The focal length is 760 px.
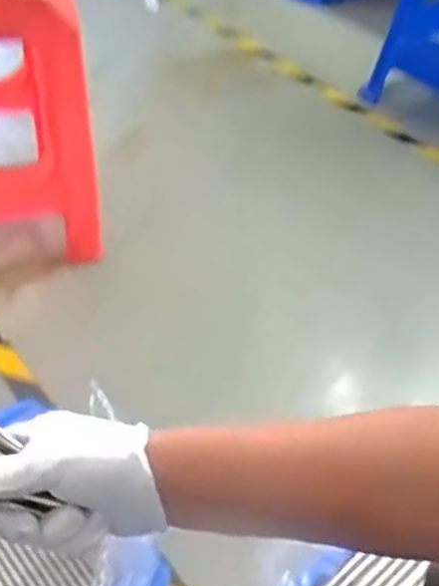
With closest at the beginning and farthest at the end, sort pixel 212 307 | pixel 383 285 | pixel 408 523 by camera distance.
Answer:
pixel 408 523 < pixel 212 307 < pixel 383 285

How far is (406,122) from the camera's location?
183.2 cm

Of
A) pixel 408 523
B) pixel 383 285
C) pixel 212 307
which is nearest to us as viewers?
pixel 408 523

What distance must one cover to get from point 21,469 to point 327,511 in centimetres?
17.2

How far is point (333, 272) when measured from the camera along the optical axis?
1.240 metres

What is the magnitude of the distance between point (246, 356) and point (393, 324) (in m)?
0.263

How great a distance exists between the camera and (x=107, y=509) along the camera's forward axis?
1.406 feet

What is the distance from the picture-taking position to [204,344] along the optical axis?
1.207 metres

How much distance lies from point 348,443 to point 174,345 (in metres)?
0.815

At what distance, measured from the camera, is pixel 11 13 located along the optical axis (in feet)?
3.697

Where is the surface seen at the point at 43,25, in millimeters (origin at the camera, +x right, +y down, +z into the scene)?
(-265, -401, 1137)

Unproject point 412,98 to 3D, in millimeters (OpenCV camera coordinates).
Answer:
(451, -455, 1833)

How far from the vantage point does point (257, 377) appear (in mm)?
1212

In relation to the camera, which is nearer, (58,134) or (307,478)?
(307,478)

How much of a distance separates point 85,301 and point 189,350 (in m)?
0.188

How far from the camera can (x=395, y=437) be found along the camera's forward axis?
408 mm

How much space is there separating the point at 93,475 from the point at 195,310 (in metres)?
0.781

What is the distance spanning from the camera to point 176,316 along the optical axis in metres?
1.205

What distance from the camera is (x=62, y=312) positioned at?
1.220 m

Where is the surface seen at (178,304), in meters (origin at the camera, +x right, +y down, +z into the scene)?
(-0.065, 0.019, 1.198)

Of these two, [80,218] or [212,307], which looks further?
[80,218]

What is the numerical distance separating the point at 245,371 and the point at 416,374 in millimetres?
300
